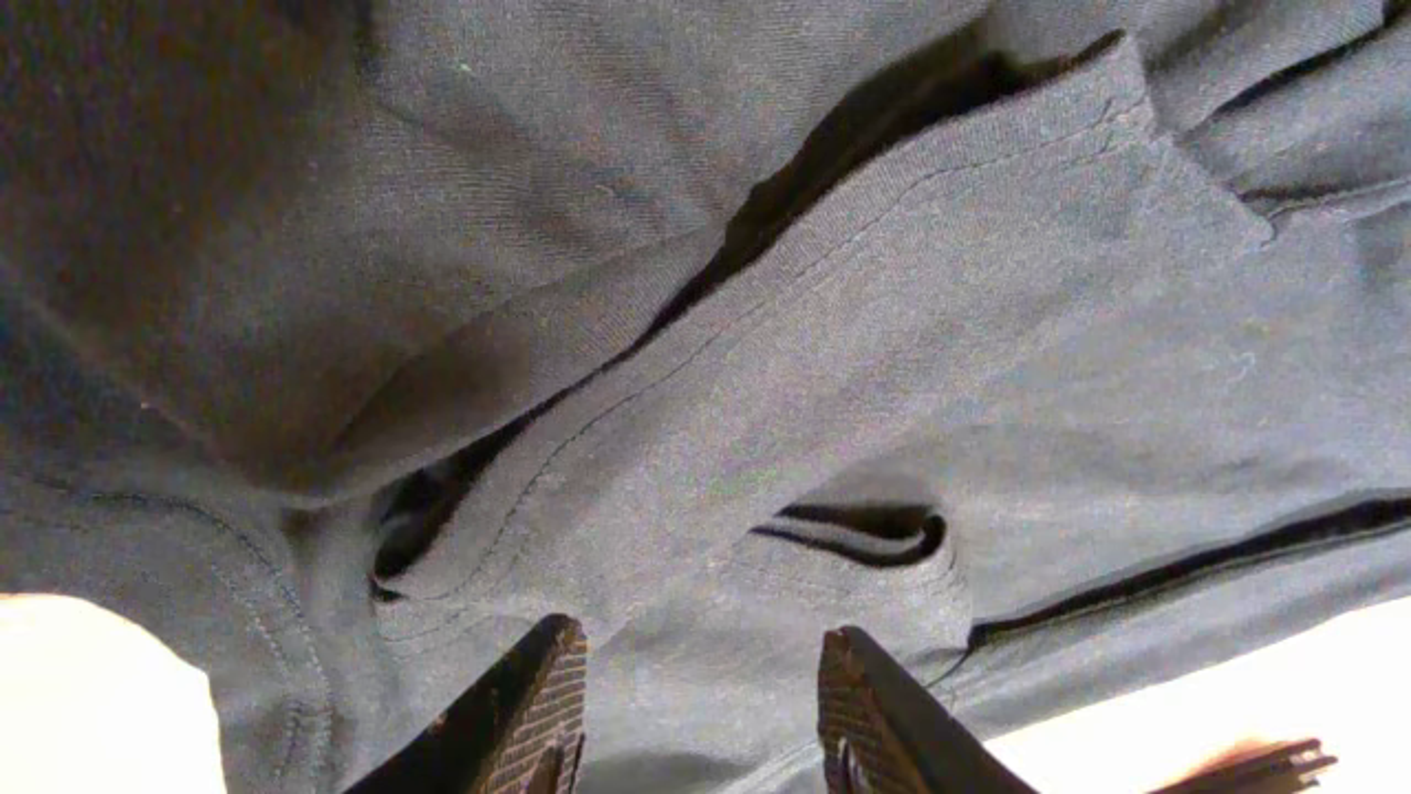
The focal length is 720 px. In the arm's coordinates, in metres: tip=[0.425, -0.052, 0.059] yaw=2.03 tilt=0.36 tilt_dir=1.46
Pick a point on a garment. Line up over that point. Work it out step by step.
Garment: pixel (728, 327)
Spot straight below the gripper: (608, 378)
Offset right in the picture ≈ 0.025 m
Offset up in the picture ≈ 0.008 m
Picture right, in the arm's axes = (cos(yaw), sin(yaw)) = (cos(2.03), sin(2.03)) = (-0.443, 0.896)
Picture up, in the arm's axes = (-sin(yaw), cos(yaw)) = (-0.896, -0.443)
Move = offset right × picture right + offset up × picture up = 0.025 × (-0.443, 0.896) + 0.008 × (-0.896, -0.443) = (-0.018, 0.019) m
New position = tip + move = (0.425, -0.052) + (-0.018, 0.019) = (0.407, -0.033) m
Distance to move = √((-0.018)² + 0.019²) = 0.026 m
Lined up before the move (within 0.02 m)? 0.026 ≥ 0.02, so no
